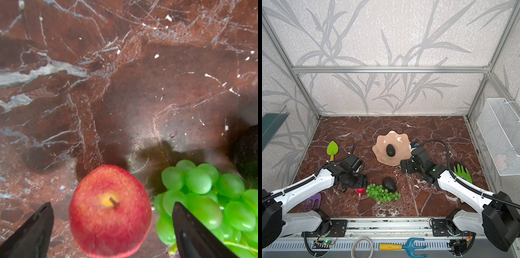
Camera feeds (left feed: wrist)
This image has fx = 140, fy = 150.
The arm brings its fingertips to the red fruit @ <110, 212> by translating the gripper 0.0 centimetres left, 0.5 centimetres up and 0.3 centimetres back.
